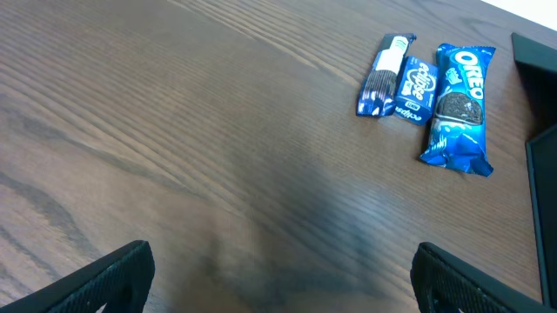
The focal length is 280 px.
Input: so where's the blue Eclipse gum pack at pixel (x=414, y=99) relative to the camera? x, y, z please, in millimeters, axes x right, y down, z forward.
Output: 126, -54, 265
